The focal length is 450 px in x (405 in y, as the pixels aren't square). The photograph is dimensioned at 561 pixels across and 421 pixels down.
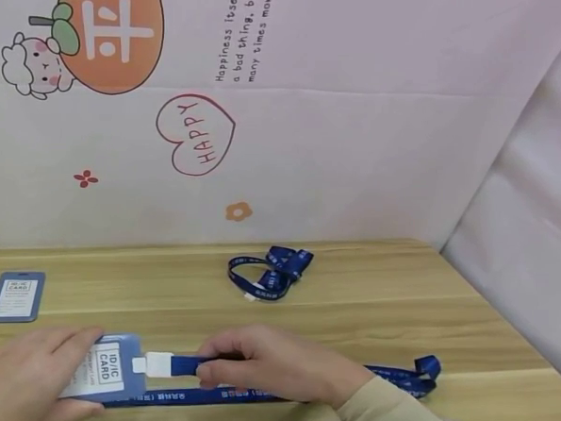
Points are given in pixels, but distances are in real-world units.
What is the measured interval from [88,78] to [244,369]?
417 mm

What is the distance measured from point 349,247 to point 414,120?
24.8cm

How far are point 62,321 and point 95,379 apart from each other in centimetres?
22.3

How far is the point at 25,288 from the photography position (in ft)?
1.911

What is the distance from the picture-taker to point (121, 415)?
1.484 ft

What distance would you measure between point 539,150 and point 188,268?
529 millimetres

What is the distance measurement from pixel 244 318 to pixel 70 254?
0.302 meters

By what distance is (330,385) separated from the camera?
0.384m

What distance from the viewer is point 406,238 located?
2.996 feet

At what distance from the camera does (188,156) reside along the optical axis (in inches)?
25.62

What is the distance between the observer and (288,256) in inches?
30.19

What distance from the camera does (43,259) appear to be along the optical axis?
64.9 centimetres

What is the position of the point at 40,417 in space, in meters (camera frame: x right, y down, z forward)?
(-0.185, 0.184, 0.311)

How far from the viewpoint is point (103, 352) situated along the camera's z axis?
1.296 feet

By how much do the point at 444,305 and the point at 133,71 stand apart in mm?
591

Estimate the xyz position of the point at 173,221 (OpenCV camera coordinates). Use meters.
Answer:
(-0.170, 0.018, 0.723)

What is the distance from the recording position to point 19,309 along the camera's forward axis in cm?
54.7

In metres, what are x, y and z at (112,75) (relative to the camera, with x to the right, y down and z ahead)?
(-0.204, -0.188, 0.537)

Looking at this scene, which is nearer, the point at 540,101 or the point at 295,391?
the point at 295,391
